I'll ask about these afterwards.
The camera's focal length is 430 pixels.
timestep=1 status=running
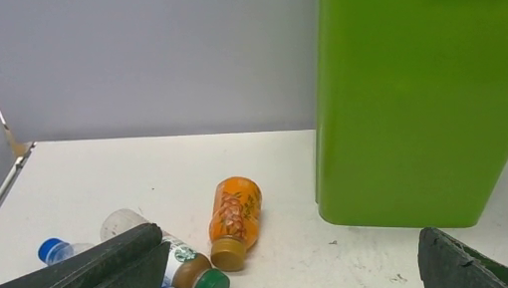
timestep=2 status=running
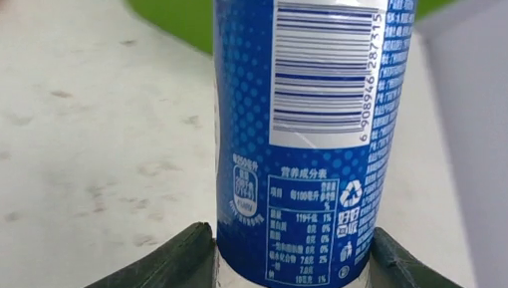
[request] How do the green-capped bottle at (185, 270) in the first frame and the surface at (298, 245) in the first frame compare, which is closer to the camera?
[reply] green-capped bottle at (185, 270) in the first frame
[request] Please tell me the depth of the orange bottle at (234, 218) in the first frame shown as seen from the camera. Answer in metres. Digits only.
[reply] 0.515
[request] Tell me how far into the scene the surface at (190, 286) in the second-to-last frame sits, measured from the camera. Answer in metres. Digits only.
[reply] 0.456
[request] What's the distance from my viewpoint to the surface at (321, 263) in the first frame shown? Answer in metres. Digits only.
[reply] 0.519
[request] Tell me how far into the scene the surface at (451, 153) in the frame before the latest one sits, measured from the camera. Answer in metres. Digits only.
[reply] 0.488
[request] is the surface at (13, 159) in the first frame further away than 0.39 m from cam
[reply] Yes.
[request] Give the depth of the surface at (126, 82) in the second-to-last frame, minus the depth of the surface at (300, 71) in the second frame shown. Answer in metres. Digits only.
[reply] 0.635
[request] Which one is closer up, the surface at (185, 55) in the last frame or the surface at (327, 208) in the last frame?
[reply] surface at (327, 208) in the last frame
